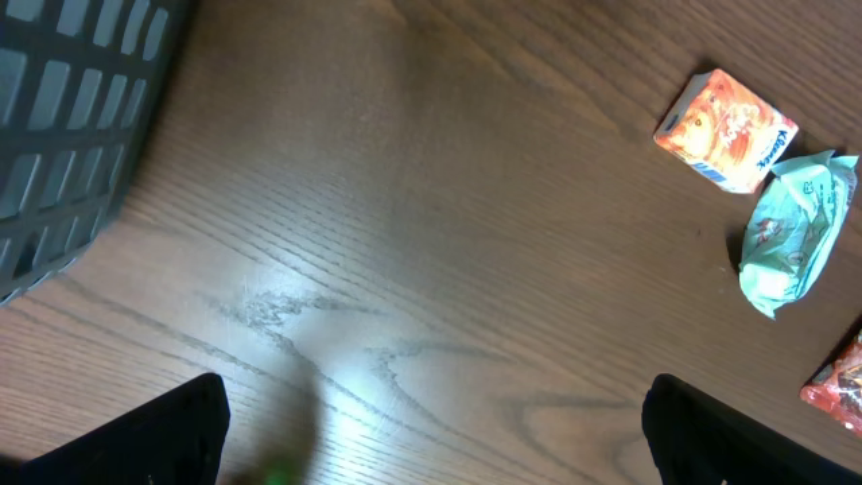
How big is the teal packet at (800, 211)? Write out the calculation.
Real span ≈ 12.2 cm
Endpoints: (758, 308), (827, 150)
Span in pixels = √((827 − 758)² + (308 − 150)²) = 172 px
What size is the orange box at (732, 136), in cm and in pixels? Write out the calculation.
Real span ≈ 7.4 cm
Endpoints: (679, 99), (772, 164)
Span in pixels = √((772 − 679)² + (164 − 99)²) = 113 px
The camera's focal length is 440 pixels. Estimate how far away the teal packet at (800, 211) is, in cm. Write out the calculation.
Distance from the camera = focal length × real span ÷ span in pixels = 440 × 12.2 ÷ 172 = 31.2 cm
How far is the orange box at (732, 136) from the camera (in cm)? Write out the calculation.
Distance from the camera = focal length × real span ÷ span in pixels = 440 × 7.4 ÷ 113 = 28.8 cm
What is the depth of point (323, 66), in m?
0.27
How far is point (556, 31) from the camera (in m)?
0.28
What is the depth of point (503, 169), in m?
0.30
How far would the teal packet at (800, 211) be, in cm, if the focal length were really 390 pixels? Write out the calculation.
Distance from the camera = focal length × real span ÷ span in pixels = 390 × 12.2 ÷ 172 = 27.7 cm
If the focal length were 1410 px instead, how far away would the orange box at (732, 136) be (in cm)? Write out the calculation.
Distance from the camera = focal length × real span ÷ span in pixels = 1410 × 7.4 ÷ 113 = 92.3 cm
